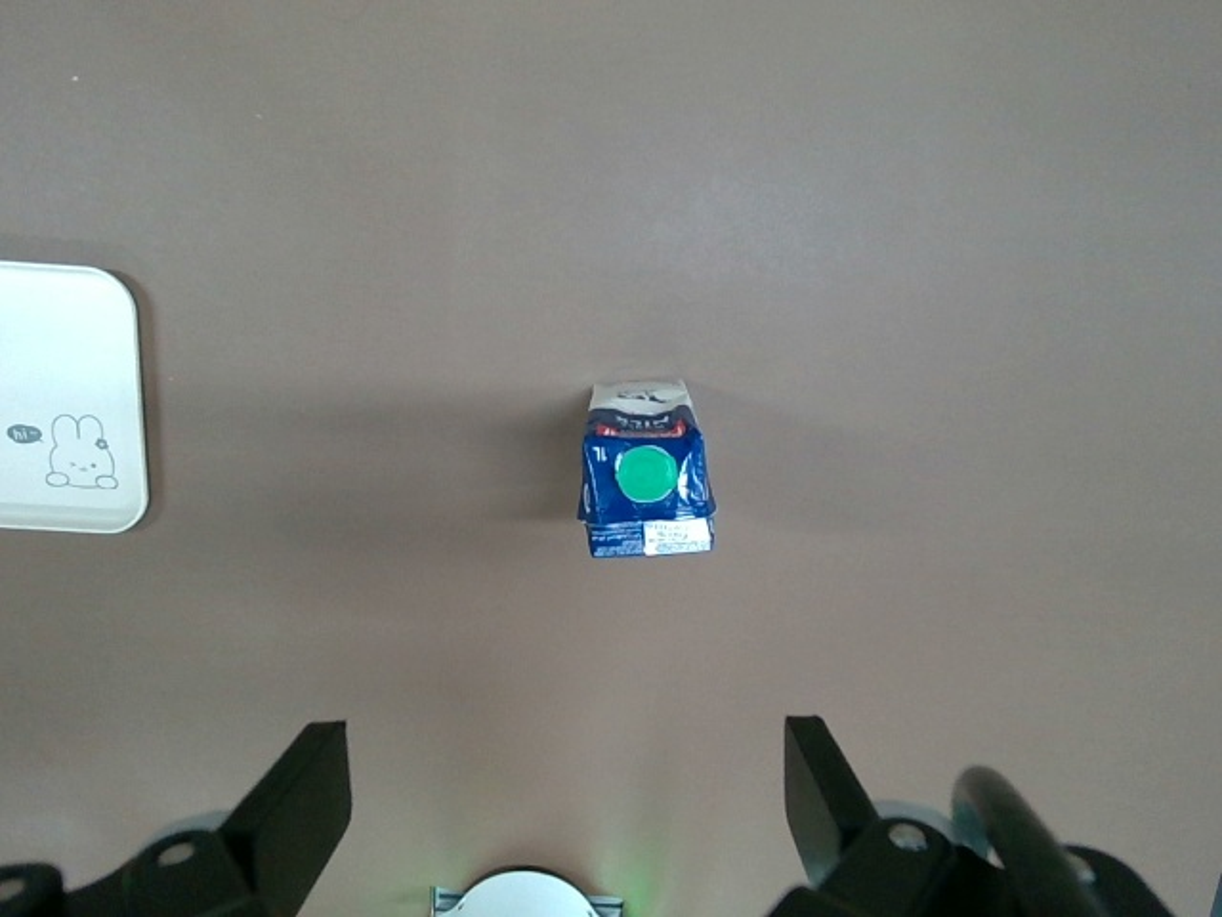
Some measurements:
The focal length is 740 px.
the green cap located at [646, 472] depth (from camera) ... 0.418 m
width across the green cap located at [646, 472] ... 0.034 m
